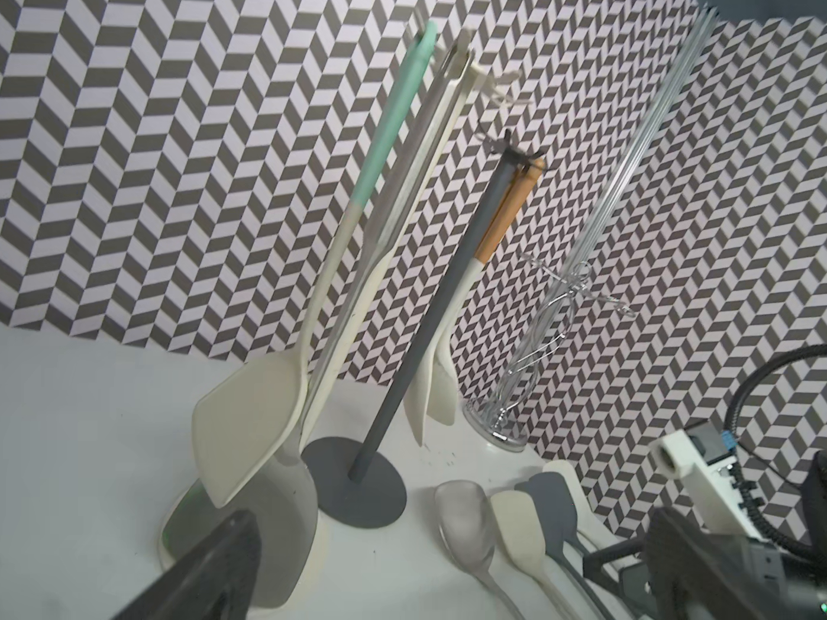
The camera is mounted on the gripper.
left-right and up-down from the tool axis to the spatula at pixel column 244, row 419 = 5 in to the left, 5 in down.
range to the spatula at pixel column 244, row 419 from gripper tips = 9 in.
